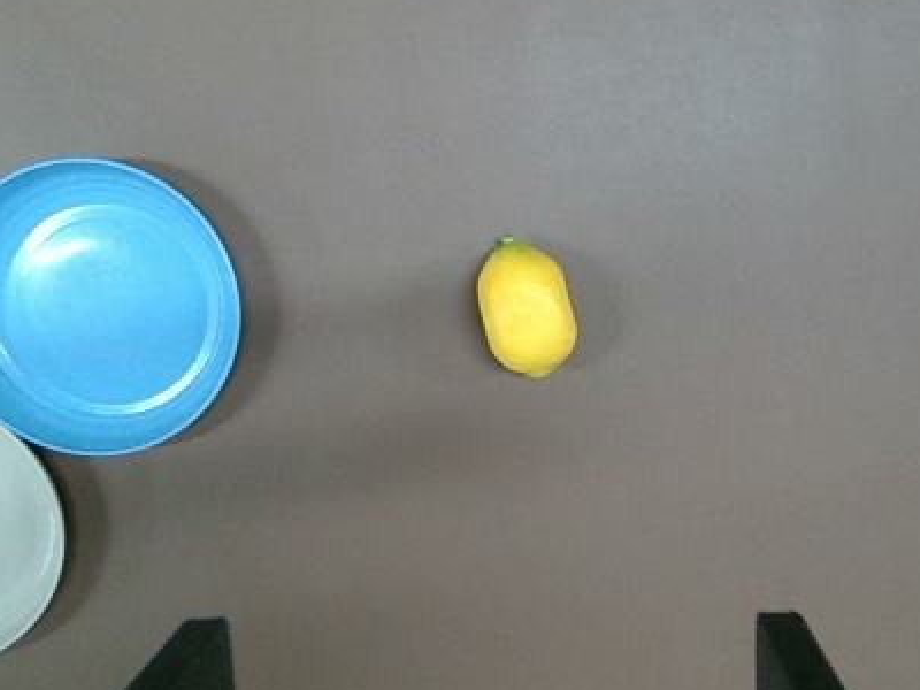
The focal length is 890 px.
In reality, the lemon seen at (527, 311) is two inches wide.
Judging from the image, the lemon seen at (527, 311) is about four inches long.
Going straight from the blue plate seen at (86, 286) to the lemon seen at (527, 311) covers twelve inches.
